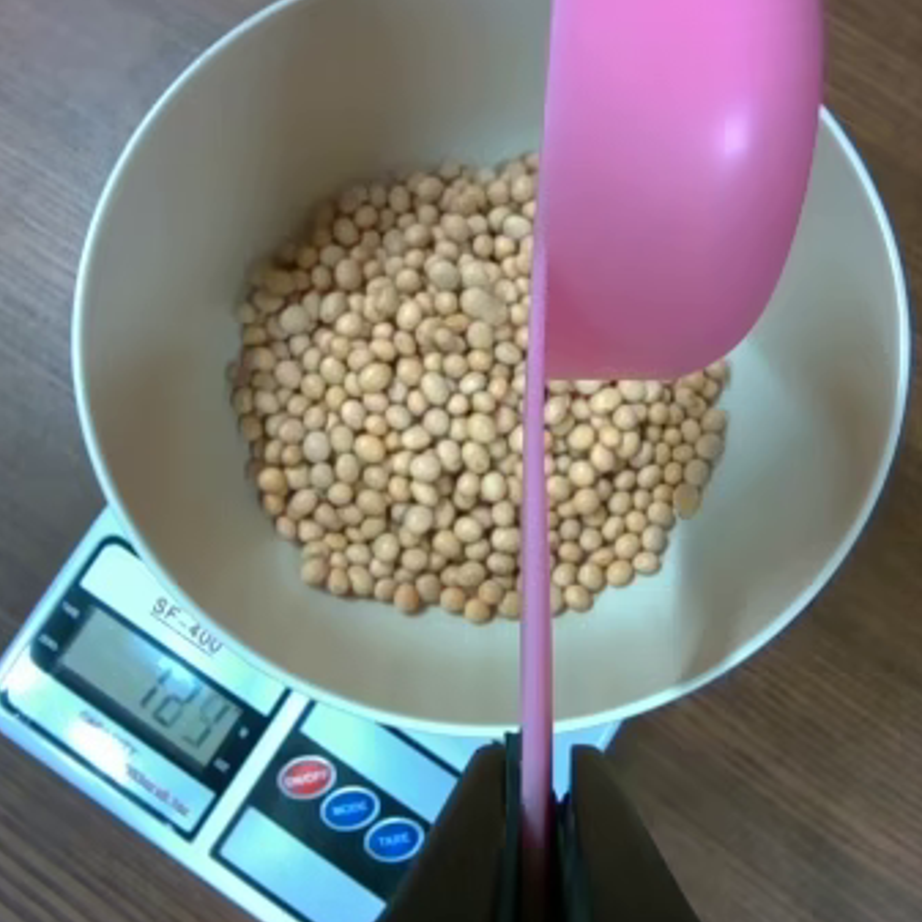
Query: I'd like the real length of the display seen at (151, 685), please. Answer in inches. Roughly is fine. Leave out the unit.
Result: 2
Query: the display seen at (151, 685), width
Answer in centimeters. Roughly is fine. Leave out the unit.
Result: 2
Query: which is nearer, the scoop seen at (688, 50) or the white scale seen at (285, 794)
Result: scoop
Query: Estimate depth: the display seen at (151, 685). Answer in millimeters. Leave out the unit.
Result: 240
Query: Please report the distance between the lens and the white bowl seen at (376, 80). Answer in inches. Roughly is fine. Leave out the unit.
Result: 8
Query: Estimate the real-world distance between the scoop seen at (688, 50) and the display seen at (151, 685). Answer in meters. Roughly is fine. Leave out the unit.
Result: 0.22
